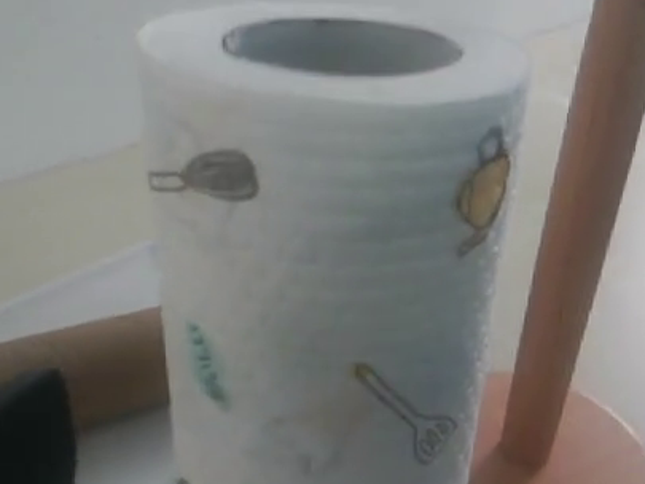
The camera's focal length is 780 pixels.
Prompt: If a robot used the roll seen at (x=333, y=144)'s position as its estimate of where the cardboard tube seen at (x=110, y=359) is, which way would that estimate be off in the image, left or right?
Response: right

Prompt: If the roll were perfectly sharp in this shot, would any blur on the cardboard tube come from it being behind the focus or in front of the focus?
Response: behind the focus

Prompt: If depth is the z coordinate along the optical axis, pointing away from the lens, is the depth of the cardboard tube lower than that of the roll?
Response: no

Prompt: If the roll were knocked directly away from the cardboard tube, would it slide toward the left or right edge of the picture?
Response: right

